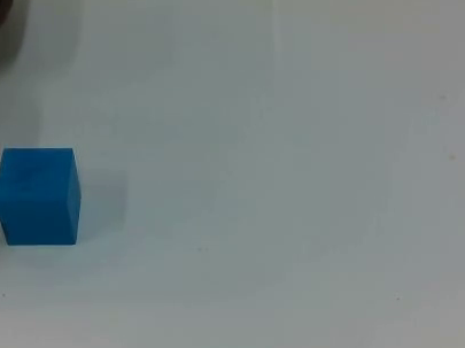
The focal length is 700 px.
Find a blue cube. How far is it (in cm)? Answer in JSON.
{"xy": [38, 187], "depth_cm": 46.7}
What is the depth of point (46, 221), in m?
0.478
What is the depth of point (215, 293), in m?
0.472
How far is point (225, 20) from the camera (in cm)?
67.8
